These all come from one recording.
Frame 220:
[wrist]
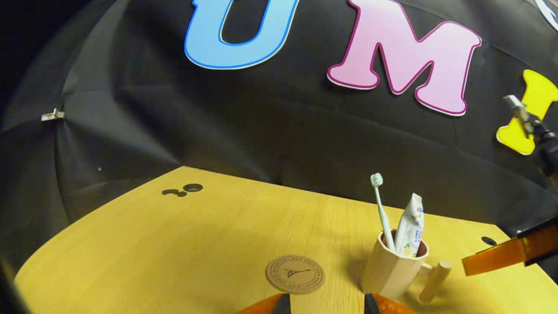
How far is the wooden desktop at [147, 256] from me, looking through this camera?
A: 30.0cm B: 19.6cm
A
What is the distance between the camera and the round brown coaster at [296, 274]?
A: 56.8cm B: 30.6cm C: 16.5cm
B
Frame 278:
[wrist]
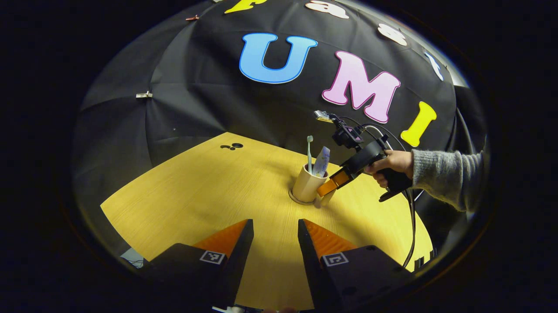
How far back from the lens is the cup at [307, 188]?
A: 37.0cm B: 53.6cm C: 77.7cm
A
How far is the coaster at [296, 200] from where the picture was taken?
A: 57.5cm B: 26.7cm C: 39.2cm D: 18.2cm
C
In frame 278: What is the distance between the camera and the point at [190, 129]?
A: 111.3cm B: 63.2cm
B
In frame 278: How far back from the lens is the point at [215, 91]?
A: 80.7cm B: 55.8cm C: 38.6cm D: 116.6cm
B
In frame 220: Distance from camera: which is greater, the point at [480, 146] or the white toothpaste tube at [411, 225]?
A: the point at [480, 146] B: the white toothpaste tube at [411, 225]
A
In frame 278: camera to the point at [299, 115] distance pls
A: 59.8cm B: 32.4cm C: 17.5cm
A
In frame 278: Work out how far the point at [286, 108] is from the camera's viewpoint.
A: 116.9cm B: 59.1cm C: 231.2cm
B
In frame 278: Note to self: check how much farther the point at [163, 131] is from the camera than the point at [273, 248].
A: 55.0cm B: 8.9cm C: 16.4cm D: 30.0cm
D
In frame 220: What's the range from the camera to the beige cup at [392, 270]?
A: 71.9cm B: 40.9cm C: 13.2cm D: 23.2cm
D
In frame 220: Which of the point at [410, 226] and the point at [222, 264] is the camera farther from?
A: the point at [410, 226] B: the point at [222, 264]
B
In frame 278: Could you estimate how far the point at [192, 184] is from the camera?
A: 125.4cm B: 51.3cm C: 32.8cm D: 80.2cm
C
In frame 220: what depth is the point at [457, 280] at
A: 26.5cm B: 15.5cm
A
